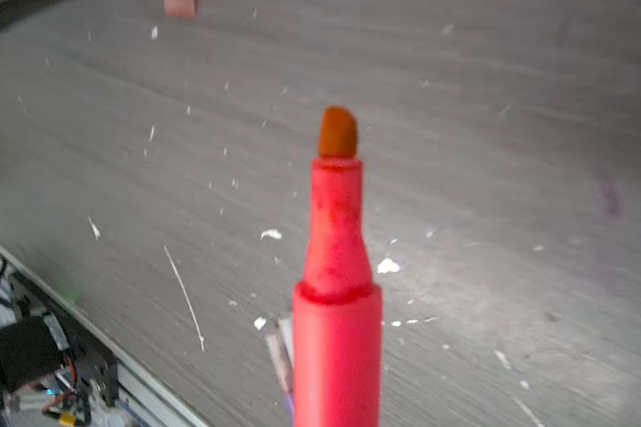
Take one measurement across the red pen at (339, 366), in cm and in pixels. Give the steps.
Physical size: about 1.3 cm
Edge pixels: (294, 366), (380, 366)
Size in the image = 380 - 294 = 86 px
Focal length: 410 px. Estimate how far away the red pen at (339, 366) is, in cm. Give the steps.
Depth = focal length * physical size / size in the image = 410 * 1.3 / 86 = 6.2 cm
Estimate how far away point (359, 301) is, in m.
0.060
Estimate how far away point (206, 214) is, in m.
0.269
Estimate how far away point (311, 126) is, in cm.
20.7
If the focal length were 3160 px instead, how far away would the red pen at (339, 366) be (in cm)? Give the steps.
Depth = focal length * physical size / size in the image = 3160 * 1.3 / 86 = 47.8 cm
